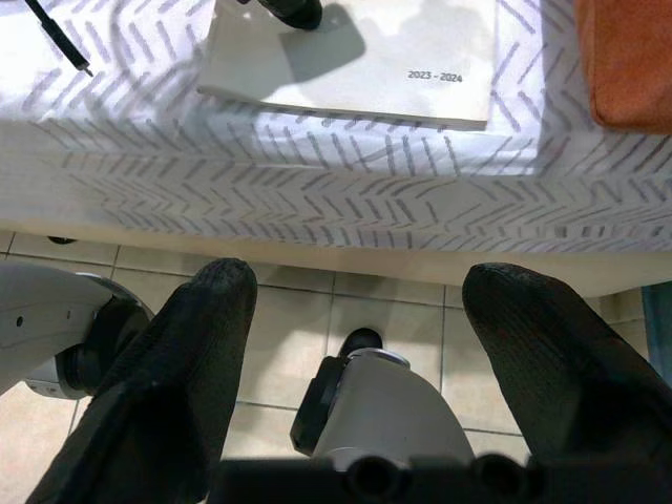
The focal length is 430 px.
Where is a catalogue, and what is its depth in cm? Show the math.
Location: (357, 58)
Endpoints: (203, 65), (495, 65)
Apparent size = 495 - 203 = 292 px
Physical size ≈ 19.6 cm
Distance = focal length × physical size / apparent size = 430 × 19.6 / 292 = 28.9 cm
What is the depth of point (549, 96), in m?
0.280
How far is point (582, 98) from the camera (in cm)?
27.8
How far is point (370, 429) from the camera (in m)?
0.209
